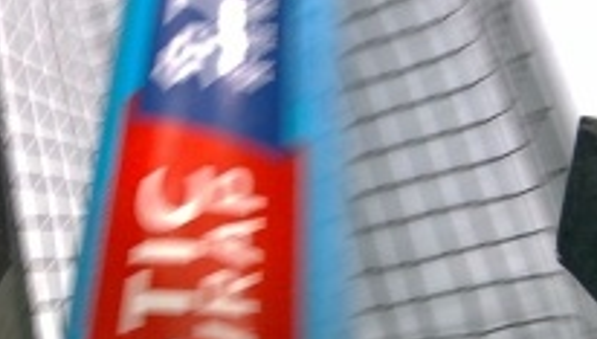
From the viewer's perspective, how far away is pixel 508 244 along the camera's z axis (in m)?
0.219

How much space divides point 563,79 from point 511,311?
0.078 metres

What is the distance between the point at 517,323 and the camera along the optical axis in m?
0.216

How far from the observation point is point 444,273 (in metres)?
0.222

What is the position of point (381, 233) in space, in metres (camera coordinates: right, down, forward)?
(0.028, 0.022, 0.227)

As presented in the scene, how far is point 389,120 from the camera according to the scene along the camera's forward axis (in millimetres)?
230

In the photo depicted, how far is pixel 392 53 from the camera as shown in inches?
9.16

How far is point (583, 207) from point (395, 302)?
0.129m

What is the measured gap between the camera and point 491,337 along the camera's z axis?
0.217m

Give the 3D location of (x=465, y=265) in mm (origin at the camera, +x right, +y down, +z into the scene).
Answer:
(54, 31, 221)

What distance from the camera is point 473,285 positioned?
0.220 meters

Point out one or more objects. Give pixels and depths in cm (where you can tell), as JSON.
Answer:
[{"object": "box", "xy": [224, 183]}, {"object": "basket", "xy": [470, 123], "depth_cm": 22.6}]

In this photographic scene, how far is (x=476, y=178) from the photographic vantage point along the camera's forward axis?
0.224 meters
